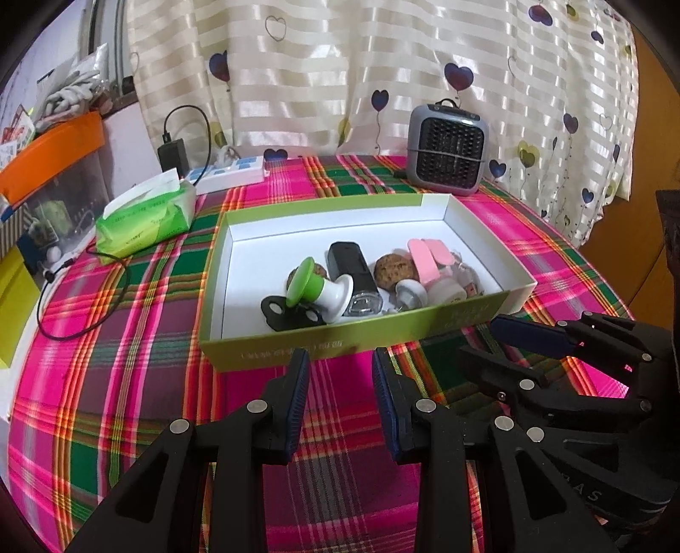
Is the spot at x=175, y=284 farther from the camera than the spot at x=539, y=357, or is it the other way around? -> The spot at x=175, y=284
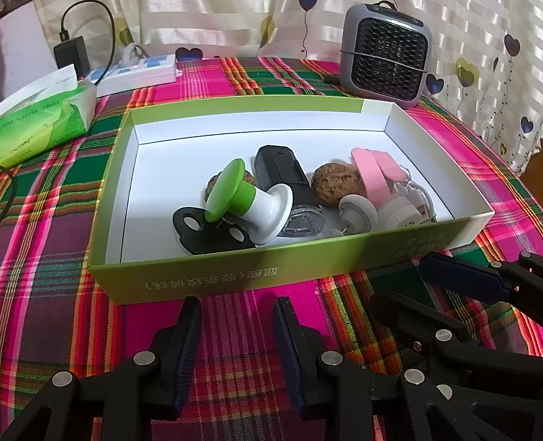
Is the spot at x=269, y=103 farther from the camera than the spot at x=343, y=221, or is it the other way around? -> The spot at x=269, y=103
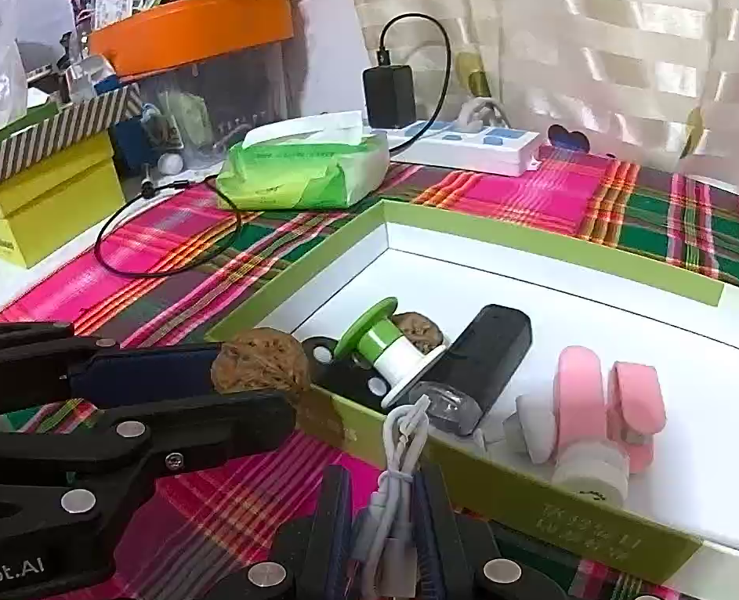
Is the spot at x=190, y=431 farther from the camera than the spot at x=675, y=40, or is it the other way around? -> The spot at x=675, y=40
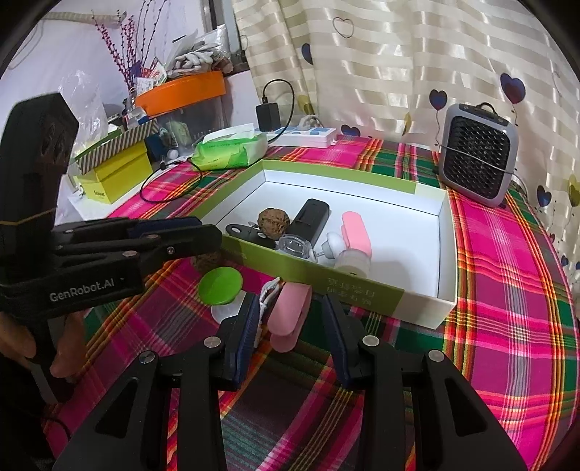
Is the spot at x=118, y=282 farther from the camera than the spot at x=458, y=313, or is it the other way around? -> The spot at x=458, y=313
